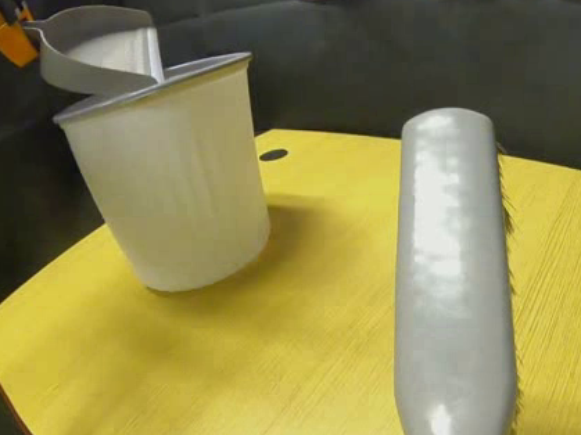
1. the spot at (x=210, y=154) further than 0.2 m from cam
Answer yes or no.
yes
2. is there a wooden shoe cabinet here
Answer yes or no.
no
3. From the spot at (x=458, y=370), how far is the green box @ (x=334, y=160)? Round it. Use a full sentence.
I can't spot any green box.
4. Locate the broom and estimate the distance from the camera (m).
(x=454, y=311), 0.10 m
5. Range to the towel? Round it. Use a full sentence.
I can't find the towel in this picture.
